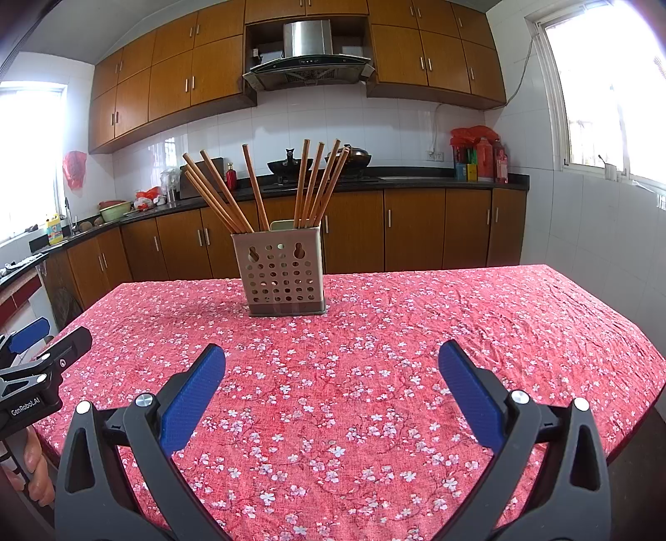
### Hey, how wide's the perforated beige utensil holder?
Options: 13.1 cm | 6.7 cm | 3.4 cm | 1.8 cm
13.1 cm

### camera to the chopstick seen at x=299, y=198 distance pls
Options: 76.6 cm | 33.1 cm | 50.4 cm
33.1 cm

